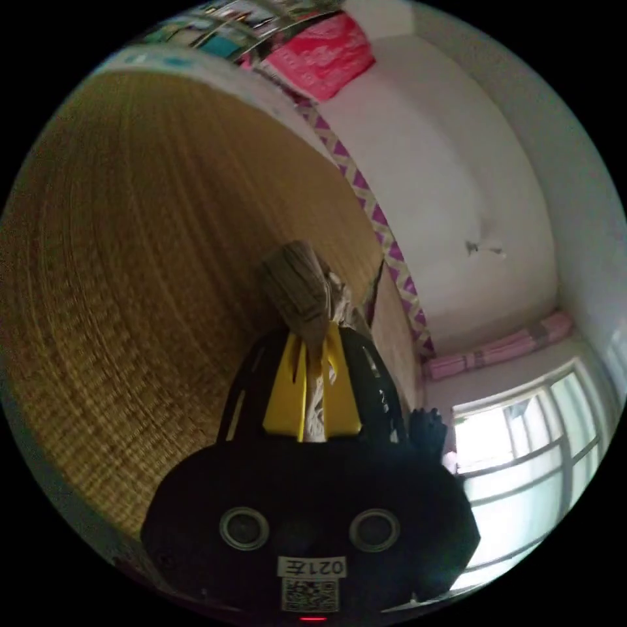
The camera sees the spot at (458, 272) at a depth of 1.48 m.
The 3D distance between the spot at (194, 200) and the spot at (476, 304) comes to 2.31 m.
The front-to-back separation from the spot at (194, 200) back to the spot at (476, 304) is 1.34 m.
By my estimate, the spot at (444, 315) is 1.74 m from the camera.
The spot at (420, 251) is at a depth of 1.54 m.
From the spot at (415, 269) to the spot at (444, 315) it is 0.62 m.
The spot at (474, 358) sits 1.51 m from the camera.
